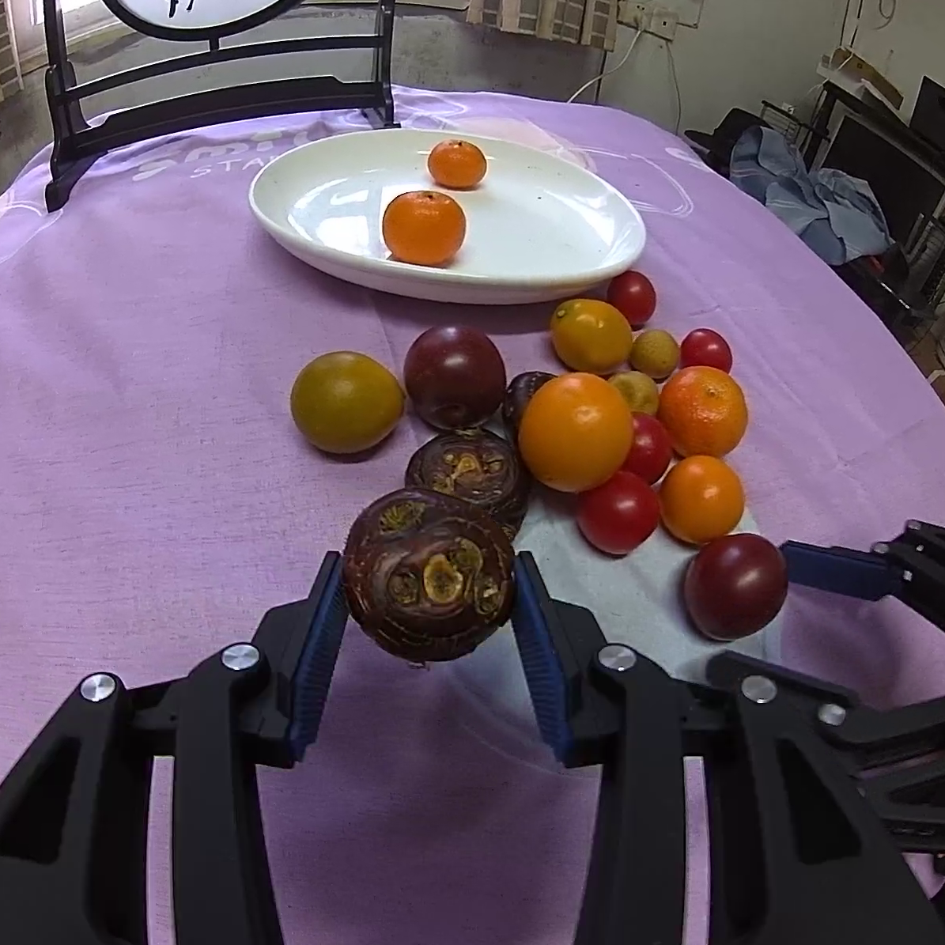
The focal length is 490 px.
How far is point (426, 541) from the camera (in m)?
0.11
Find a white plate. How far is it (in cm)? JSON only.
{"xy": [550, 230], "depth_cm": 30.9}
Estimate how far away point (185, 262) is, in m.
0.26
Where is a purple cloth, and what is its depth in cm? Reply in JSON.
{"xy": [76, 402], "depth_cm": 18.8}
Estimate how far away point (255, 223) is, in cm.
29.0
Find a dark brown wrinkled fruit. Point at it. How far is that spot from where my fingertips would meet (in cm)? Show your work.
Where the fingertips would meet: at (425, 573), depth: about 13.1 cm
Dark brown wrinkled fruit: at (427, 573), depth: about 10.6 cm
Ahead = object depth - fingertip depth = 10.6 - 13.1 = -2.5 cm
Right of the fingertips: about 0.0 cm
Down from the fingertips: about -0.7 cm
Distance = sqrt(ahead^2 + right^2 + down^2) = sqrt((-2.5)^2 + 0.0^2 + (-0.7)^2) = 2.6 cm
